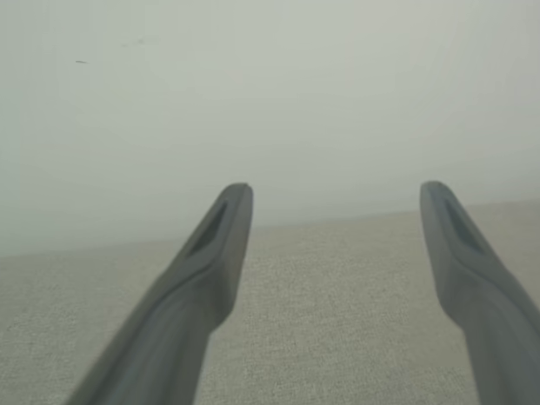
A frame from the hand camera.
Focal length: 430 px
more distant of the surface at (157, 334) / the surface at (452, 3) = the surface at (452, 3)
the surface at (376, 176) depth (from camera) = 66.9 cm
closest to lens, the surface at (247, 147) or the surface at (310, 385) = the surface at (310, 385)
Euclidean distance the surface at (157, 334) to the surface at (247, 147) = 56.3 cm
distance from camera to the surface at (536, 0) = 56.3 cm
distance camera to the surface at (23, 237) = 66.7 cm
